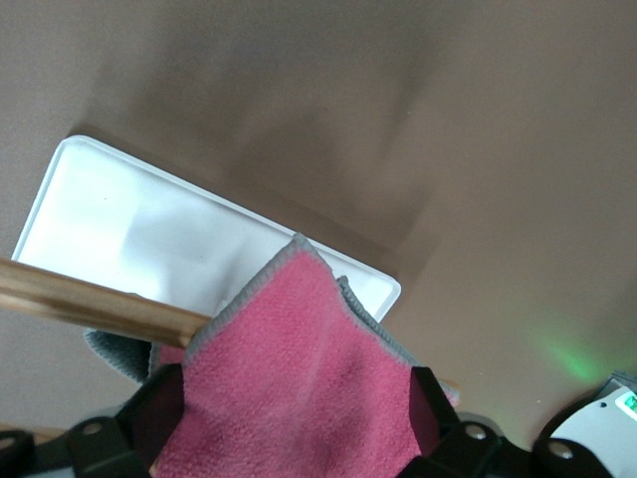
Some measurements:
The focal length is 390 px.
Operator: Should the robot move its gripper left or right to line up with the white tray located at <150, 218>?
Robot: Left
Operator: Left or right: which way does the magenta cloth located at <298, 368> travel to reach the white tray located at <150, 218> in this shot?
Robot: Left
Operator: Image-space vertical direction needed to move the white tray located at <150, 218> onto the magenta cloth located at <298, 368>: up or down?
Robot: Down
